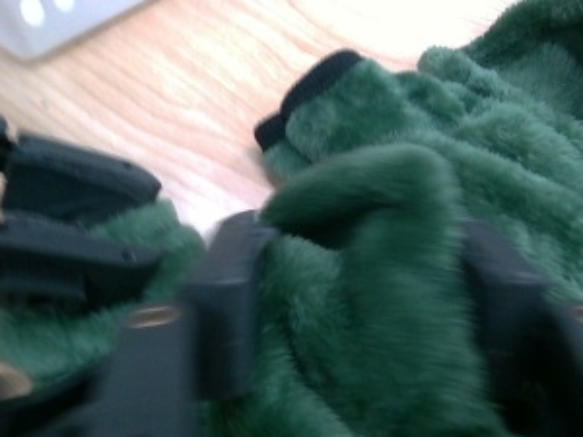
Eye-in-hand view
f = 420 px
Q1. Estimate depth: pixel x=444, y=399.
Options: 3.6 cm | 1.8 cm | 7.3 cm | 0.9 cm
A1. 7.3 cm

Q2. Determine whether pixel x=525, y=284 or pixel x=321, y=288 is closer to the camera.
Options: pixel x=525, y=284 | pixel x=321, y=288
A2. pixel x=525, y=284

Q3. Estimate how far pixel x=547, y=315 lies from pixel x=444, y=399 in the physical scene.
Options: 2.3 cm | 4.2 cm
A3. 2.3 cm

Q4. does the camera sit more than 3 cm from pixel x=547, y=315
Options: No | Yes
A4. Yes

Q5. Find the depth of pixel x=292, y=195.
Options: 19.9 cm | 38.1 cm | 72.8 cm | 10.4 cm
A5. 10.4 cm

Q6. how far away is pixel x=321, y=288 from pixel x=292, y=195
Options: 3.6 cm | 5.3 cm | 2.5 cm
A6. 2.5 cm

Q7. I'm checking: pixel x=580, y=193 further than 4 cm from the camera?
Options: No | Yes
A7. Yes

